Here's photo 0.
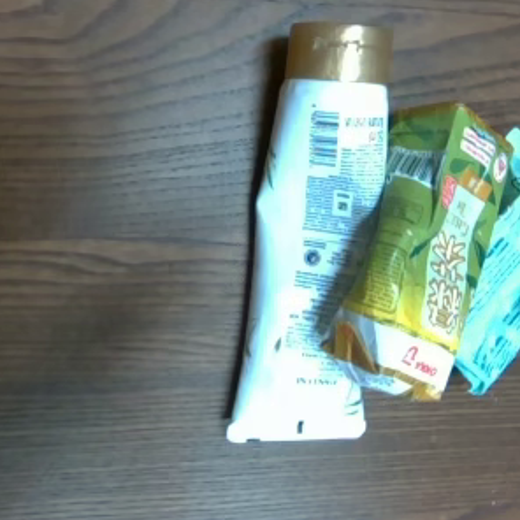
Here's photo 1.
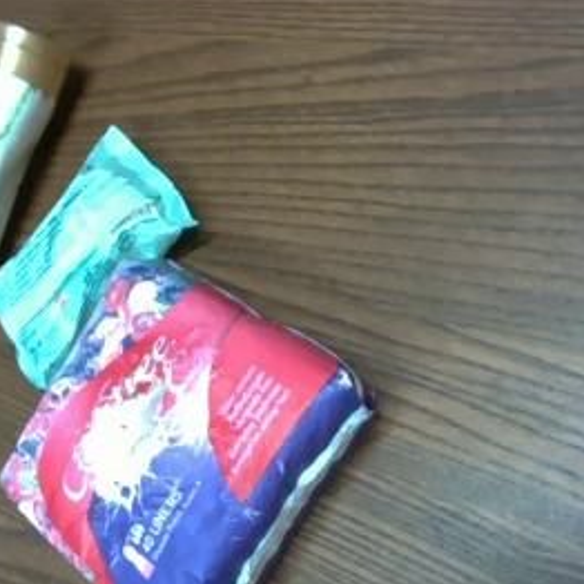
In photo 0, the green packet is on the right.
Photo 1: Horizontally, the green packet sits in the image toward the left.
